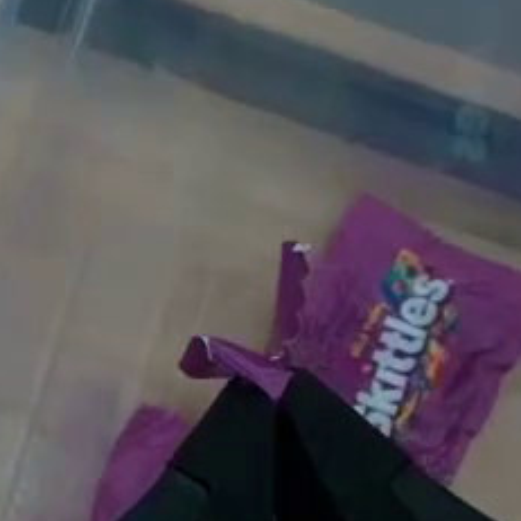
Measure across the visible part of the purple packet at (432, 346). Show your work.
Physical span ≈ 7.2 cm
Endpoints: (308, 272), (499, 387)
Apparent span = √((499 - 308)² + (387 - 272)²) = 223 px
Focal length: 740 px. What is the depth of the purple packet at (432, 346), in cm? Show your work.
Distance = focal length × physical span / apparent span = 740 × 7.2 / 223 = 23.9 cm
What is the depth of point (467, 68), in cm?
23.6
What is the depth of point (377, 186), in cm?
24.9
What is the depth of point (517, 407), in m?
0.243
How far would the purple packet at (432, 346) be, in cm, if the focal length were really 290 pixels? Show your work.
Distance = focal length × physical span / apparent span = 290 × 7.2 / 223 = 9.4 cm
